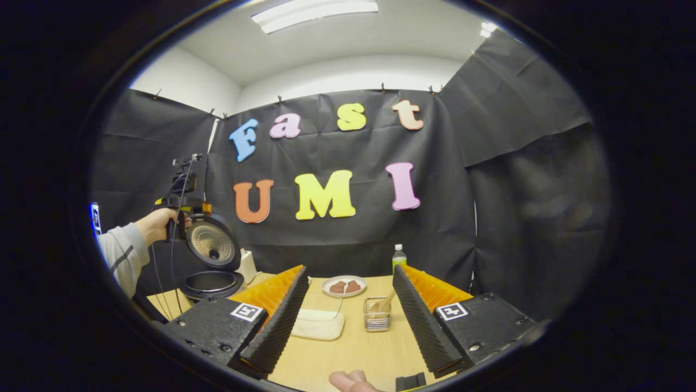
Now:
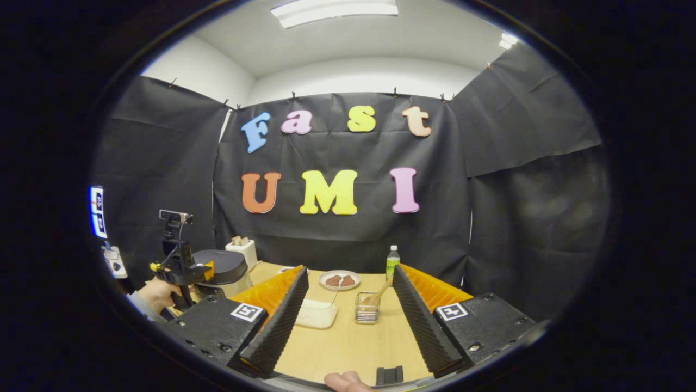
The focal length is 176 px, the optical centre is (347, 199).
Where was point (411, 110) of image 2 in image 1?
[401, 104]
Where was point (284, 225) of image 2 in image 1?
[281, 233]
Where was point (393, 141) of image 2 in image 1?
[386, 137]
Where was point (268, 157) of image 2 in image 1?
[258, 164]
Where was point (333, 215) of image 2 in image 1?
[330, 218]
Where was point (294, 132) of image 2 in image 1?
[284, 136]
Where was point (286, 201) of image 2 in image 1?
[281, 208]
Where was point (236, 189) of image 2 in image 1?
[229, 199]
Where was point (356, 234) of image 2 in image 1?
[357, 236]
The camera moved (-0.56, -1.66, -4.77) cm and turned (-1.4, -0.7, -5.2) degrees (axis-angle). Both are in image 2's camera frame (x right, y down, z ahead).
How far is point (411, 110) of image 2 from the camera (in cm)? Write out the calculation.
In image 1: (401, 104)
Lens distortion: too large to triangulate
Depth ≈ 102.4 cm
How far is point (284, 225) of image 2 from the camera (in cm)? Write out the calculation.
In image 1: (281, 233)
Lens distortion: small
Without the rotation = (281, 233) rotated by (1.4, 0.7, 5.2) degrees = (281, 222)
Disparity in x = 281 - 284 = -3 px, too small to triangulate
Depth ≈ 102.6 cm
